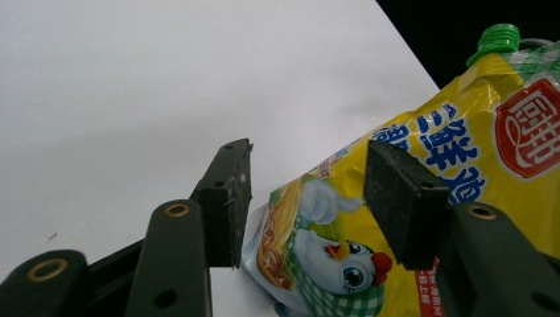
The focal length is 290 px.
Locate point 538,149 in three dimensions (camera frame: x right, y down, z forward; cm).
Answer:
(10.2, -0.3, 11.2)

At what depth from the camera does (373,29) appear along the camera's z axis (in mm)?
524

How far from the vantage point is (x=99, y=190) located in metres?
0.174

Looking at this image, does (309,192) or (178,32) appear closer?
(309,192)

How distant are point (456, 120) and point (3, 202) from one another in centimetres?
23.1

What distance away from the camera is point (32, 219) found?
151mm

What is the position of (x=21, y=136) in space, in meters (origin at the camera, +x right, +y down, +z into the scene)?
(-0.150, -0.013, 0.165)

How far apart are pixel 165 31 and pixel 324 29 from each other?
0.818ft

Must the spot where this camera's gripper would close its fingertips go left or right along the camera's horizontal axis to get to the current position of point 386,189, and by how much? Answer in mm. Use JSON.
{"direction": "right", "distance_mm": 23}

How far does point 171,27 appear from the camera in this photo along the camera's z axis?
265 mm

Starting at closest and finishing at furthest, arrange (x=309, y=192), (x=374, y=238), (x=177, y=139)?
1. (x=374, y=238)
2. (x=309, y=192)
3. (x=177, y=139)

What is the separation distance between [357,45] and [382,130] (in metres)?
0.345

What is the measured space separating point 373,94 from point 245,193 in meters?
0.369

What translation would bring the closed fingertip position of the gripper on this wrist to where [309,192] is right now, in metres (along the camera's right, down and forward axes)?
(0.008, 0.018, 0.061)

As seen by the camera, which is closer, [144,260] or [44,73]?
[144,260]

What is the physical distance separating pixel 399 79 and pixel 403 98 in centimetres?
4.3

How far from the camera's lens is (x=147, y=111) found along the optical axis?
0.706ft

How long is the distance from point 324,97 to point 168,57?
0.182 metres

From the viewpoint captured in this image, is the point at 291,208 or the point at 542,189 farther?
the point at 291,208

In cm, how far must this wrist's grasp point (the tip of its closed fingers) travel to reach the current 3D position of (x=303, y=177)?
7.5

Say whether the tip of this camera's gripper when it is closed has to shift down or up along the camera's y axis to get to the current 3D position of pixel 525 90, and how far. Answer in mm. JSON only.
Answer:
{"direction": "up", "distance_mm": 31}

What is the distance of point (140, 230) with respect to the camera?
0.177m

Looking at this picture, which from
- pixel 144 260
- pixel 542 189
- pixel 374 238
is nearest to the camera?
pixel 144 260

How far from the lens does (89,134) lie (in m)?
0.185

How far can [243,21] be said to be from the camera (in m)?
0.328

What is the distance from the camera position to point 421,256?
0.258 ft

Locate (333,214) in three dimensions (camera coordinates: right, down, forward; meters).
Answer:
(0.029, 0.031, 0.158)
